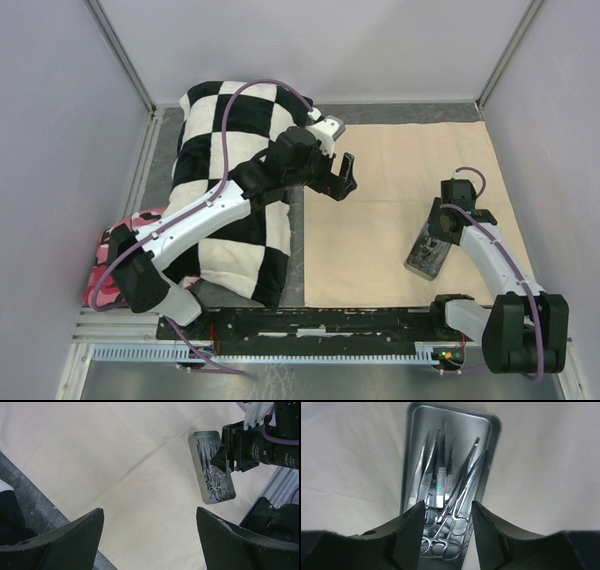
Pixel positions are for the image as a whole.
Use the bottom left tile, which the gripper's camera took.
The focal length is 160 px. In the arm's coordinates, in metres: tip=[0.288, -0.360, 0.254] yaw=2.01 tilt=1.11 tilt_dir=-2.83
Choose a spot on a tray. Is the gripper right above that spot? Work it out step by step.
Tray: at (199, 465)
Spot straight below the gripper: (125, 520)
Gap right in the image ≈ 0.199 m
Gap up in the image ≈ 0.152 m
Image right, in the arm's axes = (cos(yaw), sin(yaw)) = (cos(2.01), sin(2.01)) = (-0.425, 0.905)
Image up, in the arm's axes = (-sin(yaw), cos(yaw)) = (-0.905, -0.425)
Move = gap right × image right + gap up × image up = 0.199 × (-0.425, 0.905) + 0.152 × (-0.905, -0.425) = (-0.222, 0.115) m
Target = tip + move = (0.288, -0.360) + (-0.222, 0.115) = (0.066, -0.245) m
Length of the move = √((-0.222)² + 0.115²) = 0.250 m
Lined up (within 0.02 m)? 0.250 ≥ 0.02, so no
